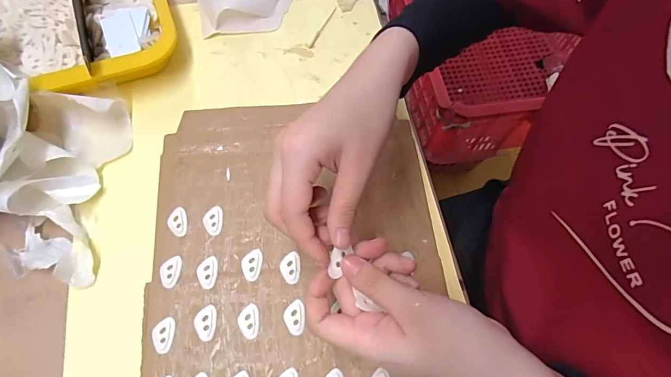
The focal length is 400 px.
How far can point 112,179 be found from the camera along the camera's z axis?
356 millimetres

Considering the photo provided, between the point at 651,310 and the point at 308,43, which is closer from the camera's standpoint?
the point at 651,310

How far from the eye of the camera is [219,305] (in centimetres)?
31.9

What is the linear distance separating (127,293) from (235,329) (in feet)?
0.306

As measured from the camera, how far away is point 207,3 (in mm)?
430

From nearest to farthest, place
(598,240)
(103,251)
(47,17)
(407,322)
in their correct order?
(407,322), (598,240), (103,251), (47,17)

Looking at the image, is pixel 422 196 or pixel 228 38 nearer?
pixel 422 196

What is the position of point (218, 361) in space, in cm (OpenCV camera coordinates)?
(-8.9, 13.1, 30.4)

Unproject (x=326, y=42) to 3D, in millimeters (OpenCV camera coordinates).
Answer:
(-10, -158, 433)

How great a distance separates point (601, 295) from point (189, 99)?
0.379 m

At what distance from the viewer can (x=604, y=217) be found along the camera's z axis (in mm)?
279

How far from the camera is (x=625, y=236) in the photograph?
26.0 centimetres

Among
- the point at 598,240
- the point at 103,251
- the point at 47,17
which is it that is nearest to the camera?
the point at 598,240

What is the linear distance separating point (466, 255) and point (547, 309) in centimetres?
14.9

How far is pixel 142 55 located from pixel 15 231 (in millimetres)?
187

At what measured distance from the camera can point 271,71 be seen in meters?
0.415

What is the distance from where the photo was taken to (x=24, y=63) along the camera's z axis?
381 mm

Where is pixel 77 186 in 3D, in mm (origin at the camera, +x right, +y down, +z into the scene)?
(-217, -2, 332)

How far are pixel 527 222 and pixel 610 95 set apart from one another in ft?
0.391

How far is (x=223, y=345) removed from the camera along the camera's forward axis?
309mm

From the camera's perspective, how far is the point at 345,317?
10.15 inches

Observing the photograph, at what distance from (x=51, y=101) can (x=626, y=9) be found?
0.452m

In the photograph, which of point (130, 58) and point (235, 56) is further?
point (235, 56)
